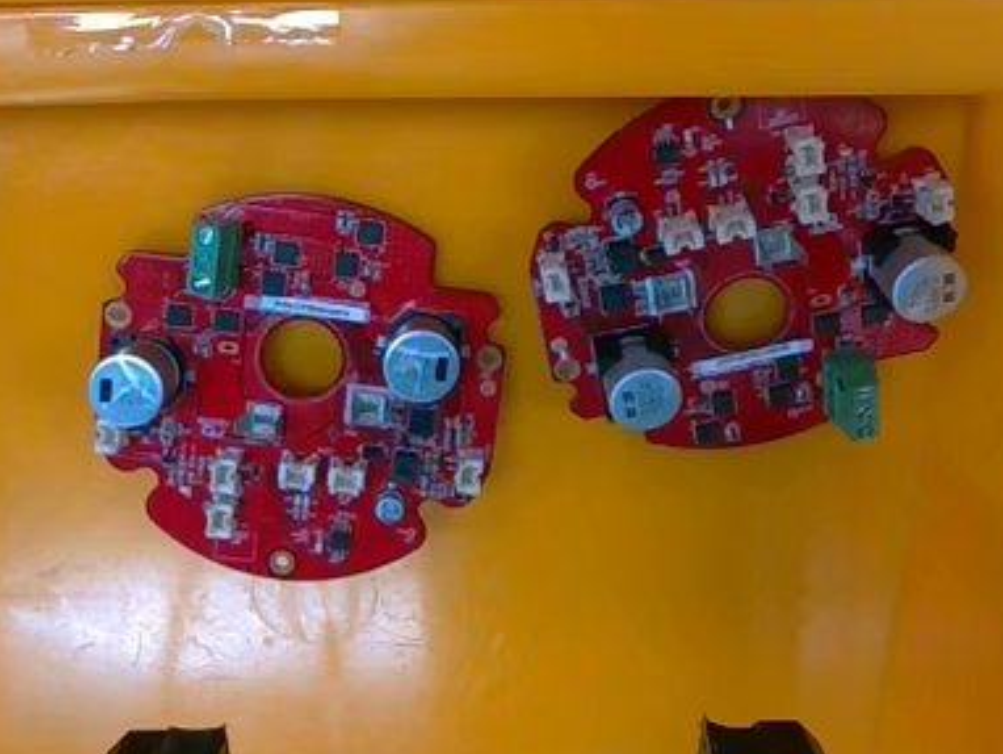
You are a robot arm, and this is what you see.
Carrying the smaller-looking board at (844, 258) to the circuit board at (416, 392) means a horizontal move to the left in the frame.
The vertical direction in the picture that takes the smaller-looking board at (844, 258) to the circuit board at (416, 392) is down.
